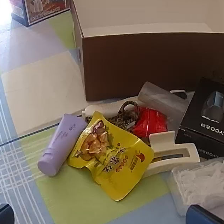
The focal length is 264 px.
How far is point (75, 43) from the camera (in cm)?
51.2
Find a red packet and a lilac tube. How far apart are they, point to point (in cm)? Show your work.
Red packet: at (149, 122), depth ~ 36.1 cm
Lilac tube: at (60, 144), depth ~ 35.1 cm
Difference in the image plane ~ 12.5 cm
Depth difference = 36.1 - 35.1 = 1.0 cm
Straight-line distance = sqrt(difference in the image plane**2 + depth difference**2) = sqrt(12.5**2 + 1.0**2) = 12.5 cm
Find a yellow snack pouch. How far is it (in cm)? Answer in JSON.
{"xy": [111, 158], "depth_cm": 32.0}
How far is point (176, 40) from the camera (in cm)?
34.8
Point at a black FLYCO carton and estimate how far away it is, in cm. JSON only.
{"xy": [211, 119], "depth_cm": 34.1}
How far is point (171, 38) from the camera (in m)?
0.35
